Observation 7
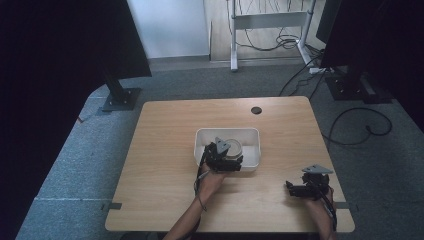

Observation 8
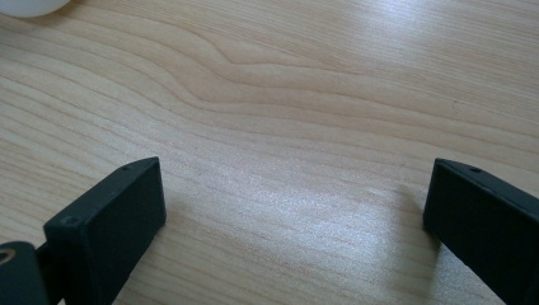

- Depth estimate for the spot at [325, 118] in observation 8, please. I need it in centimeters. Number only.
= 11.7
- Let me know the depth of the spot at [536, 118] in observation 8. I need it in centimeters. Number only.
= 11.7
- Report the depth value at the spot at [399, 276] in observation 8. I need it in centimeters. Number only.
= 9.1
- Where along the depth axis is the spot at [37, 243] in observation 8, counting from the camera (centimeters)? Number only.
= 9.4
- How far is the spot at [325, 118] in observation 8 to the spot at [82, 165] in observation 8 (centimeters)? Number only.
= 10.0
